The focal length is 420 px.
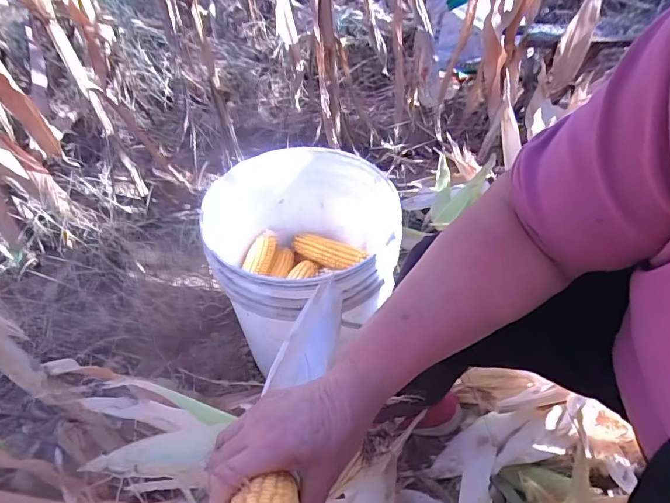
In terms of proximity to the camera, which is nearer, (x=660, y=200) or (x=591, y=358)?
(x=660, y=200)

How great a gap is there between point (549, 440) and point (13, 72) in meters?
1.839

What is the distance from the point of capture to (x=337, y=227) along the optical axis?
0.860 metres

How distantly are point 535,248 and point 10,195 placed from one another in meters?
1.310

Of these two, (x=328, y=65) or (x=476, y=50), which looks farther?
(x=476, y=50)

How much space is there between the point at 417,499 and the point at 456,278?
466 millimetres

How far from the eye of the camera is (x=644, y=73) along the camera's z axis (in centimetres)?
22.6

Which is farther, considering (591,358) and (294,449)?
(591,358)

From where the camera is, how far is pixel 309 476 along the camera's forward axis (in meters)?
0.309

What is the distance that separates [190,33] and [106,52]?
1.019 feet

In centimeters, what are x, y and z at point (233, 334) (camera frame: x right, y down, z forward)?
(-22.7, 18.6, 94.2)

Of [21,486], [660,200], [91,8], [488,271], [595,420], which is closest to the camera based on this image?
[660,200]

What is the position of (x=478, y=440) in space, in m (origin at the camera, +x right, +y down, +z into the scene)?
(0.226, 0.298, 0.672)

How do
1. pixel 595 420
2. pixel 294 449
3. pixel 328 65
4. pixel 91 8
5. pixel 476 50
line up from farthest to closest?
pixel 476 50
pixel 91 8
pixel 328 65
pixel 595 420
pixel 294 449

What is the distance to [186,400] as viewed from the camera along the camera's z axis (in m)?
0.372

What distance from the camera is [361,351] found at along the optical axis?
0.338 meters

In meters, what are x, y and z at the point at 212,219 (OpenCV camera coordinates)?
(-0.223, -0.059, 0.771)

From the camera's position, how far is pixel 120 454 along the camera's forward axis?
0.339m

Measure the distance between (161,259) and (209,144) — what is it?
1.455ft

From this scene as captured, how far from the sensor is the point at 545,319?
1.357 feet

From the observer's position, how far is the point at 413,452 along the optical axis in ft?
2.456

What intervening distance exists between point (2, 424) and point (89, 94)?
0.731 metres

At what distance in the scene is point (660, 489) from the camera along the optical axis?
11.85 inches
